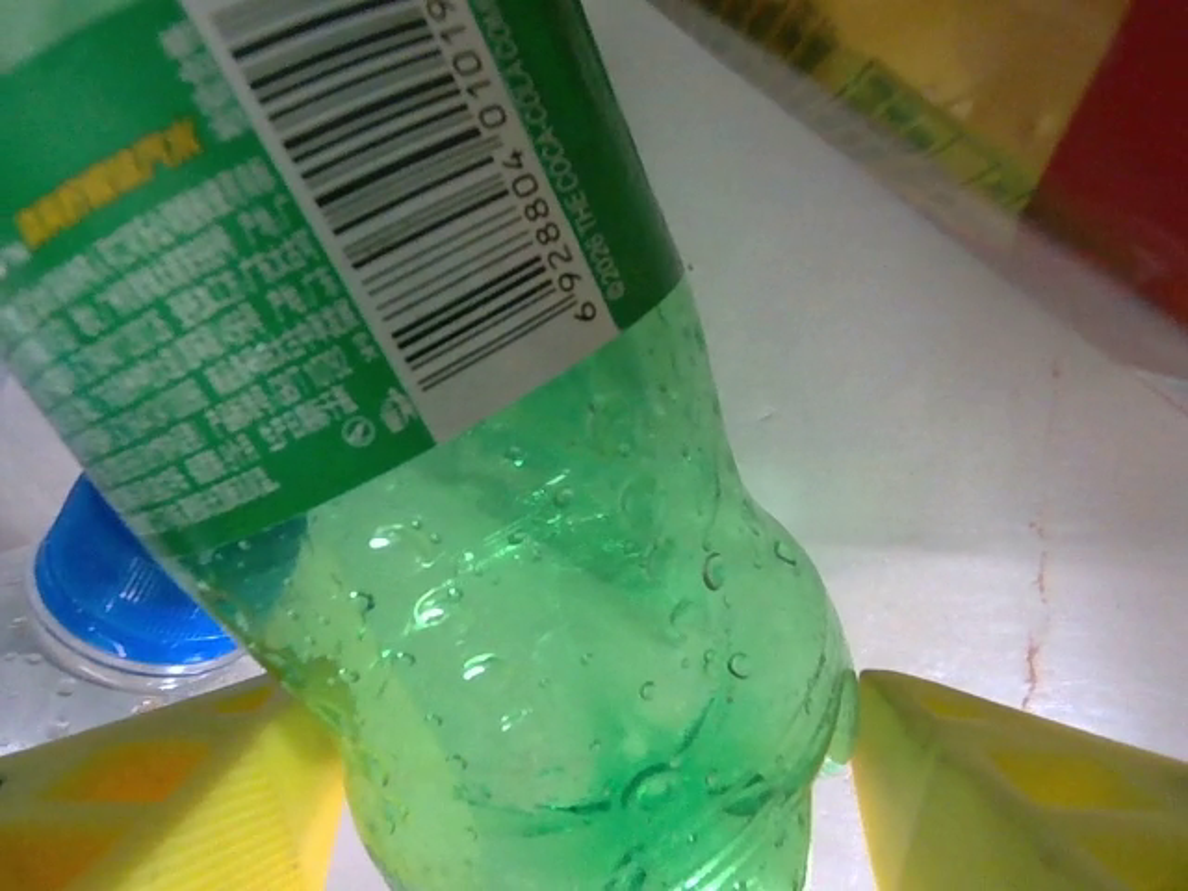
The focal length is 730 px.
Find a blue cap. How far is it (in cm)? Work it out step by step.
Position in the image: (108, 594)
Opposite edges: (50, 531), (173, 666)
Size in the image = √((173 − 50)² + (666 − 531)²) = 183 px
True size ≈ 2.3 cm
Depth = focal length × true size ÷ size in the image = 730 × 2.3 ÷ 183 = 9.2 cm
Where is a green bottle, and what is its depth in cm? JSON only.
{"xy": [348, 314], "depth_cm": 5.2}
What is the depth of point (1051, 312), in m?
0.093
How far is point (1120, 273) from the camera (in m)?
0.090
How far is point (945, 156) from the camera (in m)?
0.087
